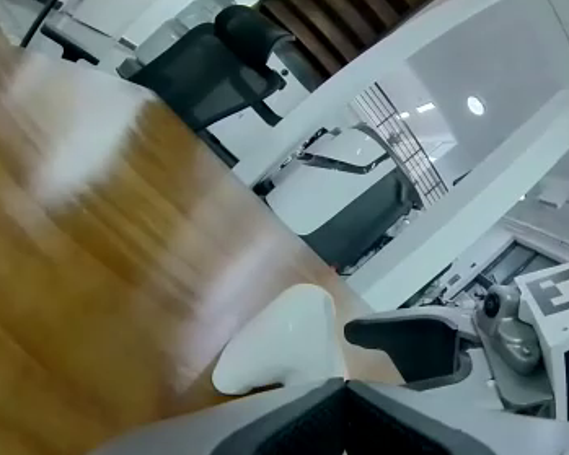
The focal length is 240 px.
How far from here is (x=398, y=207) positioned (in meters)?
1.44

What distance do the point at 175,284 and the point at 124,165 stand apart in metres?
0.15

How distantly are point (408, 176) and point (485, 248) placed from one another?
581.5cm

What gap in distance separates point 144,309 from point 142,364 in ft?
0.13

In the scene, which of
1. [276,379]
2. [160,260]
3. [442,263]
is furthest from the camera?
[442,263]

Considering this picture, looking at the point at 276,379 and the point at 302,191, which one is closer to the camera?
the point at 276,379

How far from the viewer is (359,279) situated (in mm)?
1232

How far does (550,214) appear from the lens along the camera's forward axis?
3761 mm

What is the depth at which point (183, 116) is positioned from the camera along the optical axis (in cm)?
77.3

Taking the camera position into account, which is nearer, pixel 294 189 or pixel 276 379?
pixel 276 379

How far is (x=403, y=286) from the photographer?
1.09m

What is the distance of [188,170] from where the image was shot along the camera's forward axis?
1.278 ft

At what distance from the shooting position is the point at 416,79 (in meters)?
5.20

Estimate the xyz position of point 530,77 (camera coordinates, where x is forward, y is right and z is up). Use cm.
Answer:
(264.1, 395.8, 284.7)

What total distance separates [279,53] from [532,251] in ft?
23.42

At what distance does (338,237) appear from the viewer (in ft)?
4.90

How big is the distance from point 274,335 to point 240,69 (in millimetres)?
901

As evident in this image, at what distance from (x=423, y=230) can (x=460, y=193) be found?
0.30m

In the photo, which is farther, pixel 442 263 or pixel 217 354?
pixel 442 263

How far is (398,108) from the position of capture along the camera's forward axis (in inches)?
226.90

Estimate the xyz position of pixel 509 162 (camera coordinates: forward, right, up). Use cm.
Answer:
(92.9, 111.8, 38.6)

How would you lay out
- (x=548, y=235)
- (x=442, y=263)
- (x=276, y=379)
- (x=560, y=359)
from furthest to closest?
(x=548, y=235) > (x=442, y=263) > (x=276, y=379) > (x=560, y=359)

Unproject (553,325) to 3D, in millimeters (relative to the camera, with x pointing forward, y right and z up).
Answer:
(65, 122, -42)
